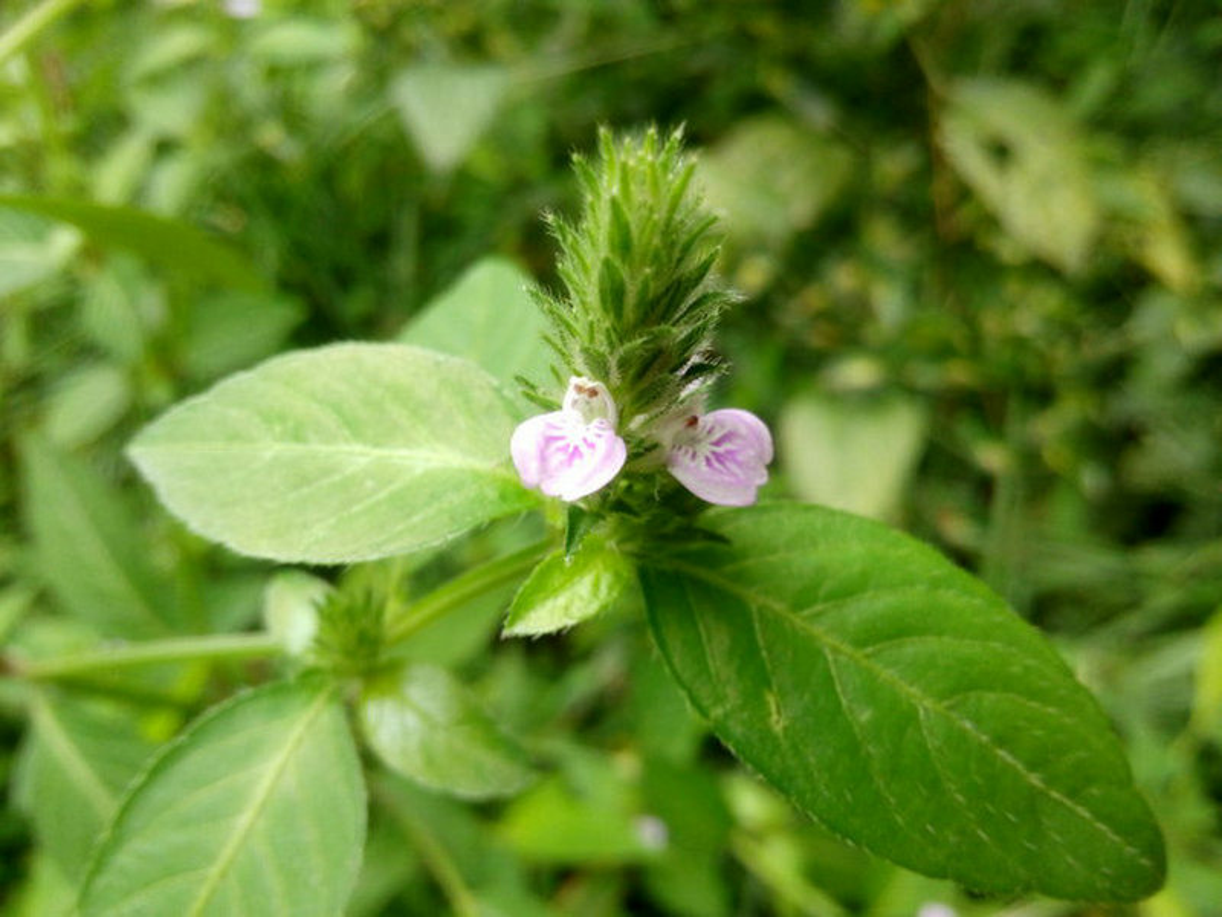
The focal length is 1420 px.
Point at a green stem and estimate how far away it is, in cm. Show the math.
Location: (145, 656)
Opposite edges: (5, 668), (277, 641)
Apparent size = sqrt((277 - 5)^2 + (668 - 641)^2) = 273 px
True size: about 3.2 cm
Distance = focal length * true size / apparent size = 1420 * 3.2 / 273 = 16.6 cm
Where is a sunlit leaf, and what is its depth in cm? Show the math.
Location: (338, 454)
Opposite edges: (139, 466), (506, 445)
Apparent size = sqrt((506 - 139)^2 + (466 - 445)^2) = 368 px
True size: about 3.5 cm
Distance = focal length * true size / apparent size = 1420 * 3.5 / 368 = 13.5 cm
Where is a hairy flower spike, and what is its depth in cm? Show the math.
Location: (637, 277)
Opposite edges: (634, 139), (643, 421)
Apparent size = sqrt((643 - 634)^2 + (421 - 139)^2) = 282 px
True size: about 2.3 cm
Distance = focal length * true size / apparent size = 1420 * 2.3 / 282 = 11.6 cm
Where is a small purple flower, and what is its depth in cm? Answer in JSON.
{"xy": [572, 443], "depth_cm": 11.8}
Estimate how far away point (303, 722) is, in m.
0.142
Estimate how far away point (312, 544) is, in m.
0.129
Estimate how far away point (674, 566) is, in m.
0.130
